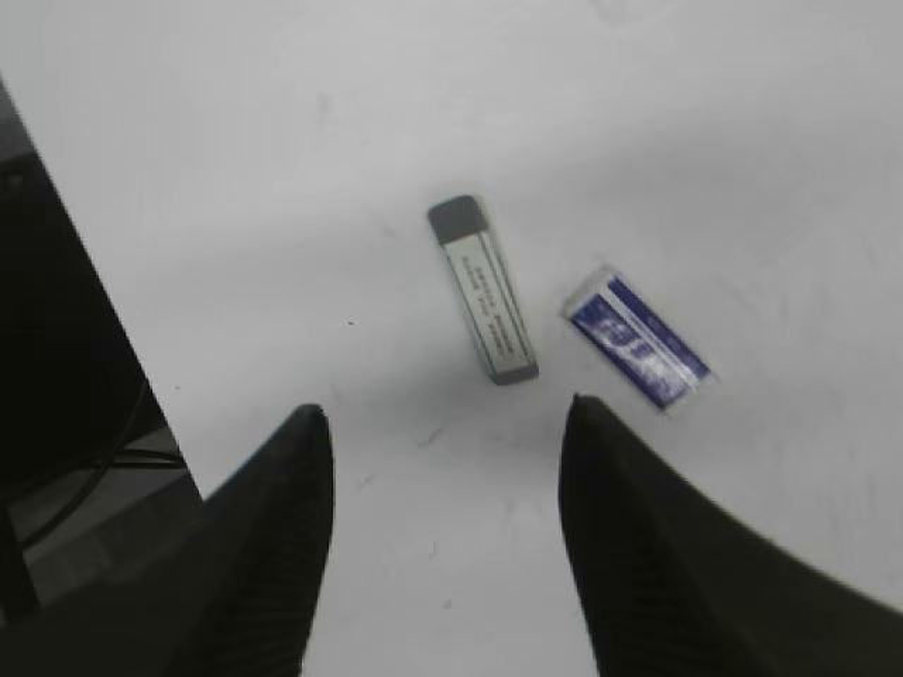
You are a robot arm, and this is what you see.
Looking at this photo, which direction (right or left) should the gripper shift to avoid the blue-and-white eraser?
Left.
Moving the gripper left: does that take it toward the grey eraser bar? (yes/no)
No.
